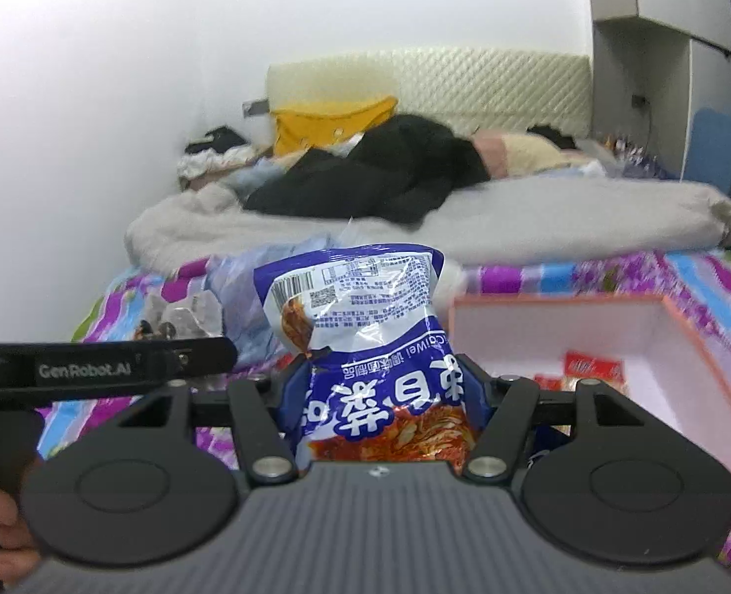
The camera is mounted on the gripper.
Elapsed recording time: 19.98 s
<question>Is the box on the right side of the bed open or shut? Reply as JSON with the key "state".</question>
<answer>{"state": "open"}</answer>
<question>Estimate depth: the point at [218, 398].</question>
<answer>8.7 centimeters.</answer>
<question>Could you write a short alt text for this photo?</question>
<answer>A black robotic gripper holds a blue and white snack packet in front of a cluttered bed.</answer>
<question>Measure how far the point at [316, 139] and the bedspread seen at [622, 284] are from each other.</question>
<answer>156.3 centimeters.</answer>
<question>Compute the depth of the point at [316, 139] in camera coordinates.</question>
<answer>172.1 centimeters.</answer>
<question>Judging by depth only, is the point at [143, 189] nearer to the viewer than the bedspread seen at [622, 284]? Write 1 for yes and 0 for no.</question>
<answer>0</answer>
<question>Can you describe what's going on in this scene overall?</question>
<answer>A black gripper marked GenRobot.AI is holding up a printed food packet in a bedroom. Behind it is a bed with a colourful striped cover, a rumpled pale blanket and a heap of dark clothing, with a padded headboard against the wall. A pale box with a few red items inside sits on the right.</answer>
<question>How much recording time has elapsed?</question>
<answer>19.98 seconds</answer>
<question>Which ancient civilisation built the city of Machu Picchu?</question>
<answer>Machu Picchu was built by the Inca in the 15th century.</answer>
